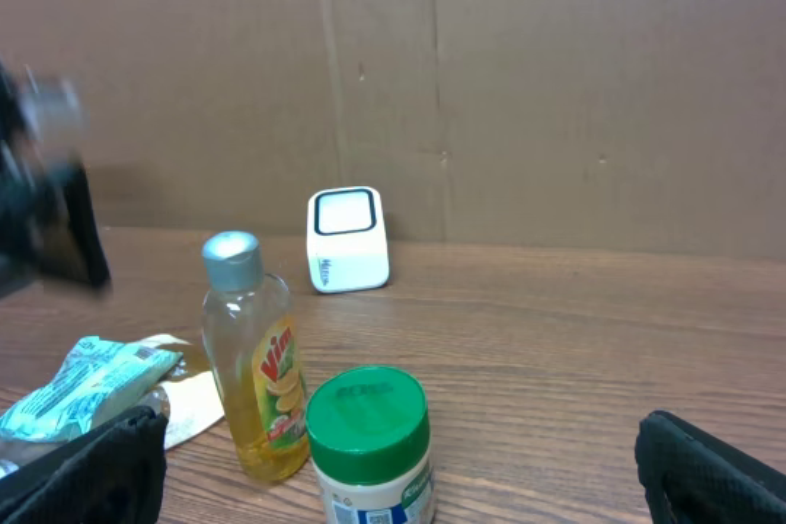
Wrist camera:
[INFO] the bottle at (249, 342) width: 50 millimeters
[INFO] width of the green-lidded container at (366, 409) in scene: 60 millimeters
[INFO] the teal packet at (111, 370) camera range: 351 millimeters
